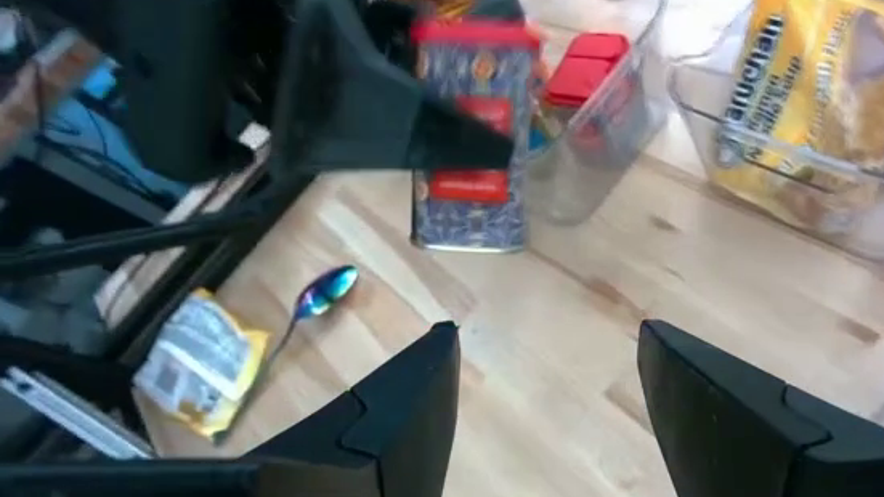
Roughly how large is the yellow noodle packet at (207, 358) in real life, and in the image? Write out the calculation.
Real size ≈ 10.1 cm
Opposite edges: (171, 414), (234, 317)
Apparent size = √((234 − 171)² + (414 − 317)²) = 116 px
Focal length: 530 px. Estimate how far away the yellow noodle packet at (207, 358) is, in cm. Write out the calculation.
Depth = focal length × real size / apparent size = 530 × 10.1 / 116 = 46.1 cm
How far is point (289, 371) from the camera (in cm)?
48.1
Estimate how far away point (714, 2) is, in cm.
46.6
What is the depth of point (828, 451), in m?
0.06
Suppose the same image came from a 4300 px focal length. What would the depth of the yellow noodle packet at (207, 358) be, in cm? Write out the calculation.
Depth = focal length × real size / apparent size = 4300 × 10.1 / 116 = 374.4 cm
